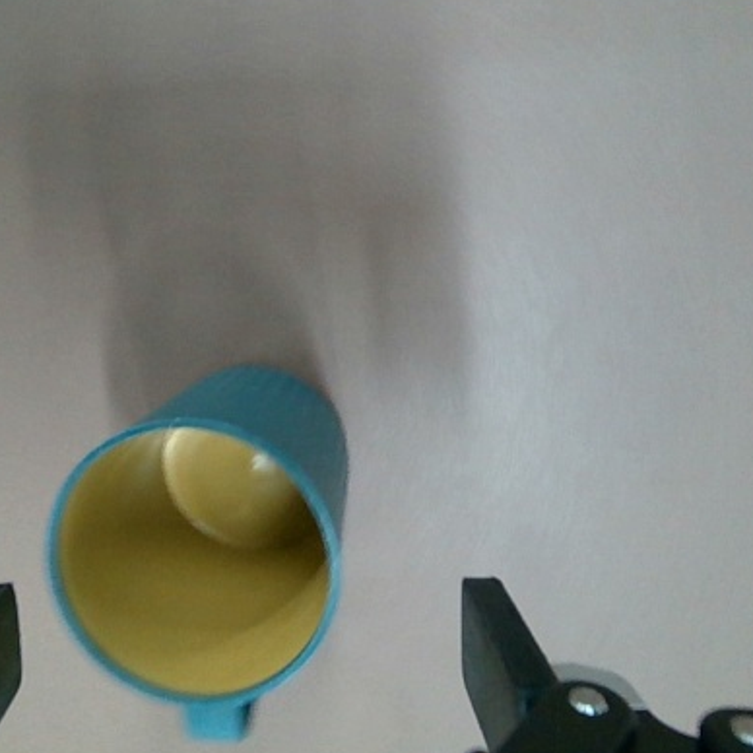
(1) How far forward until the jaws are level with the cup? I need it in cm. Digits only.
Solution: 11.2
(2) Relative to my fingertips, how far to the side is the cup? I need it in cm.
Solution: left by 2.3
